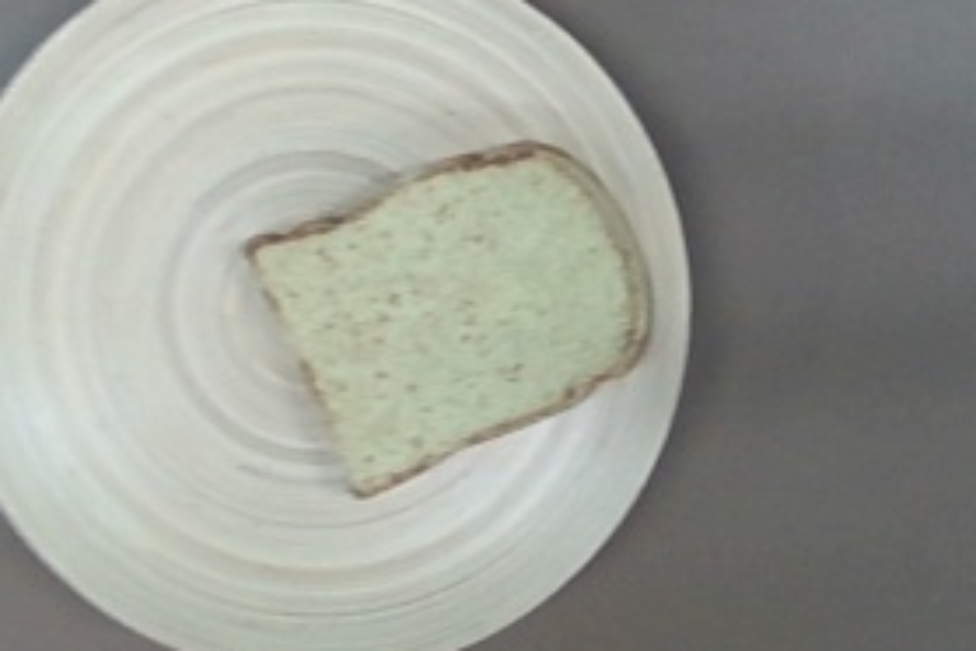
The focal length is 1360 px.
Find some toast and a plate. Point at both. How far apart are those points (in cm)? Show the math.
Toast: at (456, 313), depth ≈ 54.6 cm
Plate: at (124, 323), depth ≈ 57.0 cm
Offset across the image ≈ 13.7 cm
Depth offset = 57.0 - 54.6 = 2.4 cm
Distance = sqrt(offset across the image^2 + depth offset^2) = sqrt(13.7^2 + 2.4^2) = 13.9 cm
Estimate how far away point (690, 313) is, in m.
0.584
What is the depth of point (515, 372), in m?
0.545
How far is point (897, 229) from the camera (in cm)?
57.5
